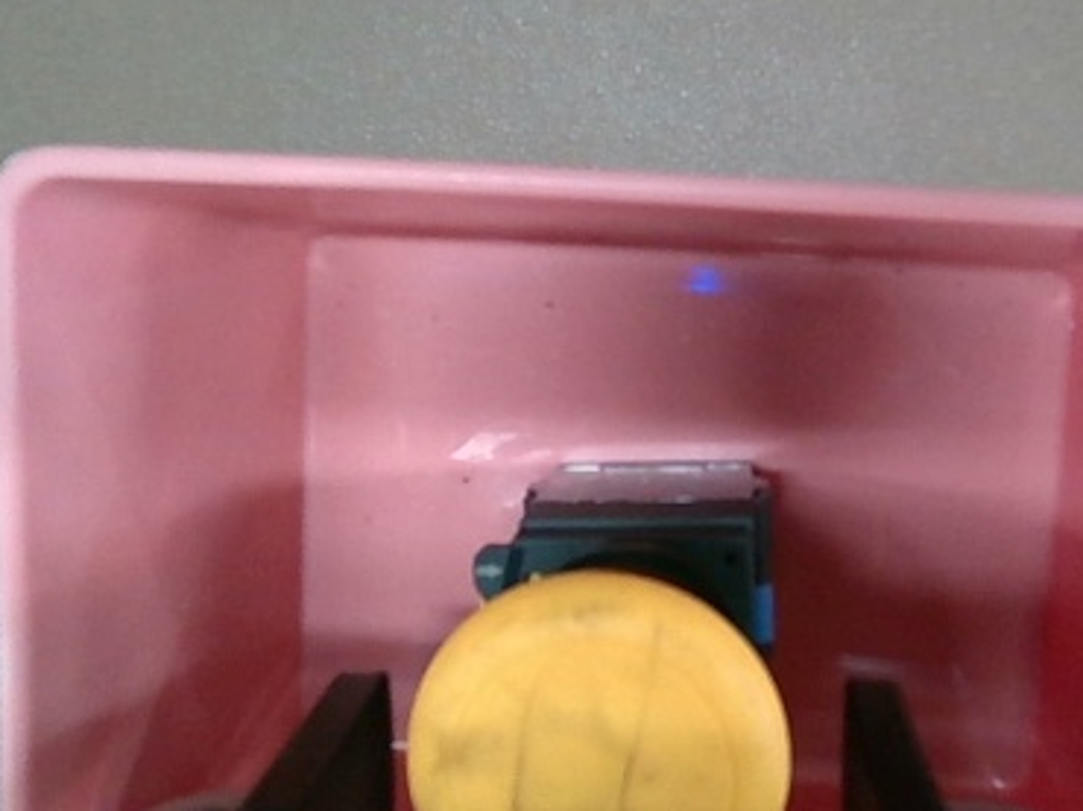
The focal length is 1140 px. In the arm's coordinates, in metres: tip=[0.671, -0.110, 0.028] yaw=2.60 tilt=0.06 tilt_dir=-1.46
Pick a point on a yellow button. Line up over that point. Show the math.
Yellow button: at (595, 756)
Spot straight below the gripper: (623, 736)
Gap right in the image ≈ 0.002 m
Gap up in the image ≈ 0.021 m
Image right, in the arm's axes = (cos(yaw), sin(yaw)) = (cos(2.60), sin(2.60)) = (-0.857, 0.516)
Image up, in the arm's axes = (-sin(yaw), cos(yaw)) = (-0.516, -0.857)
Move = gap right × image right + gap up × image up = 0.002 × (-0.857, 0.516) + 0.021 × (-0.516, -0.857) = (-0.013, -0.017) m
New position = tip + move = (0.671, -0.110) + (-0.013, -0.017) = (0.658, -0.127) m
Distance to move = √((-0.013)² + (-0.017)²) = 0.021 m
Already lined up (within 0.02 m)? 0.021 ≥ 0.02, so no
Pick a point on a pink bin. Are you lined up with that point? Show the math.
Pink bin: at (1037, 420)
Spot straight below the gripper: (623, 736)
Gap right in the image ≈ 0.066 m
Gap up in the image ≈ 0.041 m
Image right, in the arm's axes = (cos(yaw), sin(yaw)) = (cos(2.60), sin(2.60)) = (-0.857, 0.516)
Image up, in the arm's axes = (-sin(yaw), cos(yaw)) = (-0.516, -0.857)
Move = gap right × image right + gap up × image up = 0.066 × (-0.857, 0.516) + 0.041 × (-0.516, -0.857) = (-0.078, -0.001) m
New position = tip + move = (0.671, -0.110) + (-0.078, -0.001) = (0.593, -0.111) m
Distance to move = √((-0.078)² + (-0.001)²) = 0.078 m
Lined up (within 0.02 m)? 0.078 ≥ 0.02, so no
